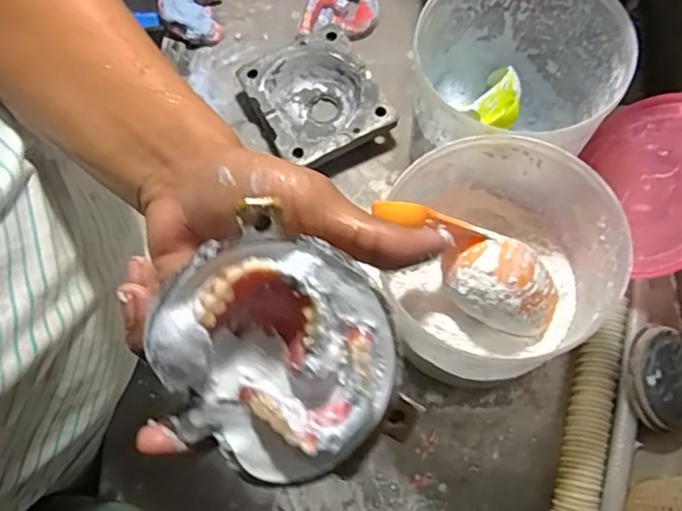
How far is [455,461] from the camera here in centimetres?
47.5

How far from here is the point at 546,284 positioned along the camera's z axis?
42.4 cm

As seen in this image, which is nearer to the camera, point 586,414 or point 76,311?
point 76,311

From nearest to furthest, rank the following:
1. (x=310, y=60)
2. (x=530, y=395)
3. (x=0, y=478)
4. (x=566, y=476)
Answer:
1. (x=0, y=478)
2. (x=566, y=476)
3. (x=530, y=395)
4. (x=310, y=60)

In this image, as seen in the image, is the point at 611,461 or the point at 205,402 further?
the point at 611,461

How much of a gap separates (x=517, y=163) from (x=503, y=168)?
13mm

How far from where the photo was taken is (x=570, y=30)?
0.488 meters

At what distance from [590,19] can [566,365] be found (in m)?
0.286

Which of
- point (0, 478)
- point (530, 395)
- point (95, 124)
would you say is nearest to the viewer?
point (95, 124)

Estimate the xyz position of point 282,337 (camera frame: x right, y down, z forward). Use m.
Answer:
(-0.025, 0.035, 0.247)

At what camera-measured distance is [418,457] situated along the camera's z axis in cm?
47.8

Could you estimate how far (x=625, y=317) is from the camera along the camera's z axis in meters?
0.482

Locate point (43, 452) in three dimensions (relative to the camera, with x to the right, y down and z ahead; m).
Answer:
(-0.180, 0.119, 0.350)

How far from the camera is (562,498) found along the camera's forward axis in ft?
1.420

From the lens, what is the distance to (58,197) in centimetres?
36.0

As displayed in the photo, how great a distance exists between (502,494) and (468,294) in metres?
0.180

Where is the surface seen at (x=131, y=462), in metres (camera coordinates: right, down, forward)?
(-0.176, 0.174, 0.487)

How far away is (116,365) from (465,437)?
0.283m

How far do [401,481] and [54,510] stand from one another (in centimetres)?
28.6

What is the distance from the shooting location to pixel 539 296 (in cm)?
41.9

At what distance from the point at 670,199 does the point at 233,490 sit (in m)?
0.425

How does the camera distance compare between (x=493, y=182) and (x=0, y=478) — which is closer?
(x=0, y=478)

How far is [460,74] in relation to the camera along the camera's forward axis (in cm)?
55.7
